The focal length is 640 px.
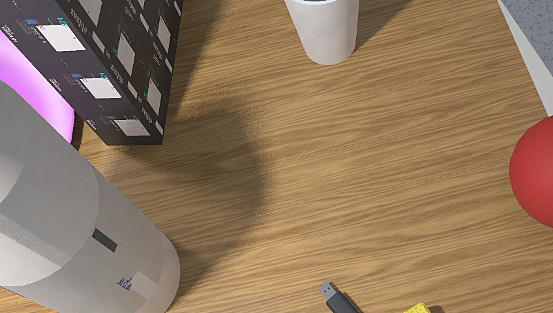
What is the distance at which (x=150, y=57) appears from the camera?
1.733 ft

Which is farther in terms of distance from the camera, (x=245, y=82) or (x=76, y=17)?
(x=245, y=82)

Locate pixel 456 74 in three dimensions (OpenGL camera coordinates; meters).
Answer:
(0.151, 0.069, -0.535)

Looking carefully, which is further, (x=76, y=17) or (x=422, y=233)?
(x=422, y=233)

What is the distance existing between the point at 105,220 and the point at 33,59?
14.1cm

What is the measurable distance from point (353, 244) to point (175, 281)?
0.14 m

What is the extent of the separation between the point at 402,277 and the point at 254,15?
10.92 inches

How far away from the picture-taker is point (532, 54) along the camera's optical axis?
53.1cm

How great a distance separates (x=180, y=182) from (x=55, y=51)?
0.16 m

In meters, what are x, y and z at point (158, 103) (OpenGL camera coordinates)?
(-0.101, 0.045, -0.543)

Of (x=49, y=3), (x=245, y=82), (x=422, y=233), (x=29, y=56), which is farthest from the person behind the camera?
(x=245, y=82)

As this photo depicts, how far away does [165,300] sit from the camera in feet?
1.57

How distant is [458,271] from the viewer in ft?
1.53

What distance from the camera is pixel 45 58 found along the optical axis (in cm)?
43.5

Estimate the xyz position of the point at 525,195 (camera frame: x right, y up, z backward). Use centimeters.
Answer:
(17.0, -2.7, -43.3)

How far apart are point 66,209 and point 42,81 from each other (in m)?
0.30

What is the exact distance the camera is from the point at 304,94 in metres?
0.55

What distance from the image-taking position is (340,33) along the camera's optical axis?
0.51m

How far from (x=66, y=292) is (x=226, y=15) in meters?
0.32

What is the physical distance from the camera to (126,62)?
479 millimetres

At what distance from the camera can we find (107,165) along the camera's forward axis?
0.55 m

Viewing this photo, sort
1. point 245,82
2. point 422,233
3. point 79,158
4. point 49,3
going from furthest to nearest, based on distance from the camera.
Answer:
point 245,82, point 422,233, point 49,3, point 79,158
